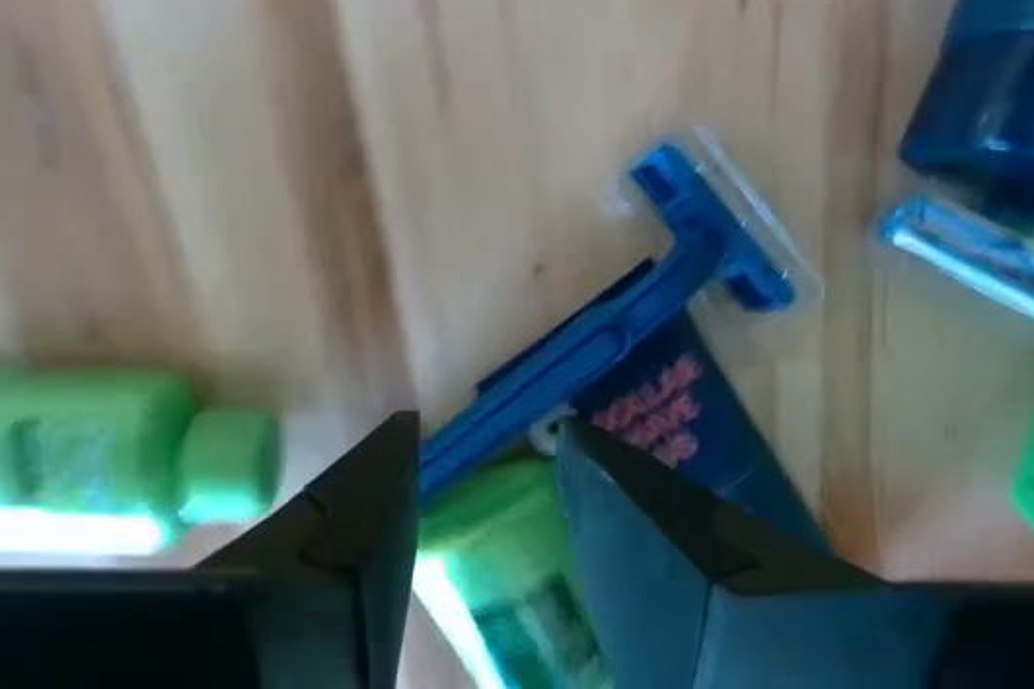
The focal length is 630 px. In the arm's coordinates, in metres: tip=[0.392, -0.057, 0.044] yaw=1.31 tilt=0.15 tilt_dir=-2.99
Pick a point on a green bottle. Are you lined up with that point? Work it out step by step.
Green bottle: at (509, 571)
Going straight down, the gripper lands at: (488, 411)
Error right in the image ≈ 0.005 m
Error up in the image ≈ -0.033 m
Image right, in the arm's axes = (cos(yaw), sin(yaw)) = (cos(1.31), sin(1.31)) = (0.258, 0.966)
Image up, in the arm's axes = (-sin(yaw), cos(yaw)) = (-0.966, 0.258)
Move = error right × image right + error up × image up = 0.005 × (0.258, 0.966) + (-0.033) × (-0.966, 0.258) = (0.033, -0.004) m
Goal = tip + move = (0.392, -0.057) + (0.033, -0.004) = (0.425, -0.061) m
Distance to move = √(0.033² + (-0.004)²) = 0.033 m
Lined up (within 0.02 m)? 0.033 ≥ 0.02, so no
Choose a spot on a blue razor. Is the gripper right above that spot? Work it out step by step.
Blue razor: at (624, 329)
Going straight down, the gripper lands at: (488, 411)
Error right in the image ≈ 0.026 m
Error up in the image ≈ 0.018 m
Image right, in the arm's axes = (cos(yaw), sin(yaw)) = (cos(1.31), sin(1.31)) = (0.258, 0.966)
Image up, in the arm's axes = (-sin(yaw), cos(yaw)) = (-0.966, 0.258)
Move = error right × image right + error up × image up = 0.026 × (0.258, 0.966) + 0.018 × (-0.966, 0.258) = (-0.011, 0.030) m
Goal = tip + move = (0.392, -0.057) + (-0.011, 0.030) = (0.381, -0.027) m
Distance to move = √((-0.011)² + 0.030²) = 0.032 m
Lined up (within 0.02 m)? 0.032 ≥ 0.02, so no
